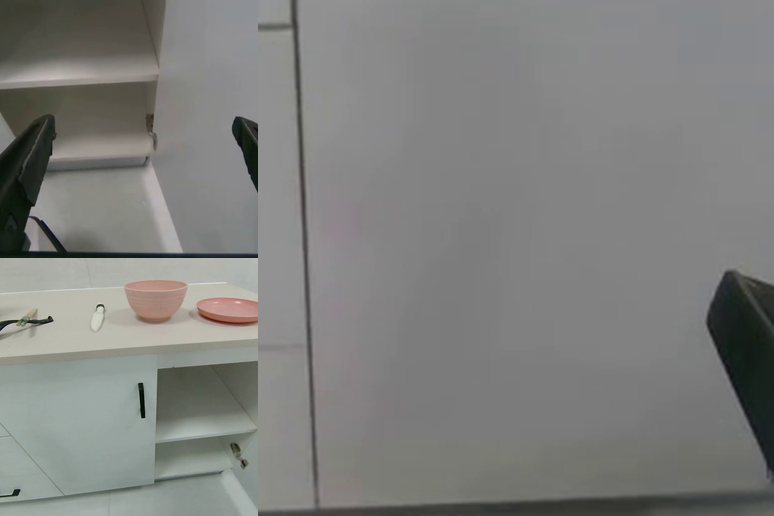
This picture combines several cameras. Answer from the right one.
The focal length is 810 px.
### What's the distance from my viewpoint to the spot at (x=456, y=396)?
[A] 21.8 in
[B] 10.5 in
A

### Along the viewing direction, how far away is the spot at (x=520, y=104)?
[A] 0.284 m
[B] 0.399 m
B

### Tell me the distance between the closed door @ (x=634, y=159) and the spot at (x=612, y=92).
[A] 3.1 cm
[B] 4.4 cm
B

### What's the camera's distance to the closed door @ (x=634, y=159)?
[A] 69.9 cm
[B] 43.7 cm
B

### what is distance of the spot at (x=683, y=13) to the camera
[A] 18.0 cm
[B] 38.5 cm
B

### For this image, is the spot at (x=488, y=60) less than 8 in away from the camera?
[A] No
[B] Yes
A

